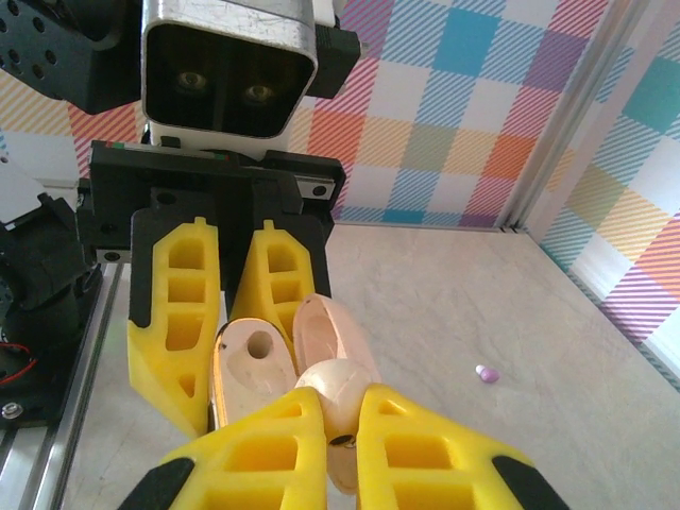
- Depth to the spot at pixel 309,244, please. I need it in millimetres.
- 147 mm.
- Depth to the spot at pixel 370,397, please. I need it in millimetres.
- 85 mm.
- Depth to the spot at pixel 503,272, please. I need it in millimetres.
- 694 mm.
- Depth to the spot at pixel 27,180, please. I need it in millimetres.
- 333 mm.
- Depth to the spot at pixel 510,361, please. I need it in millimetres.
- 530 mm.
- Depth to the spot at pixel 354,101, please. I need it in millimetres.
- 661 mm.
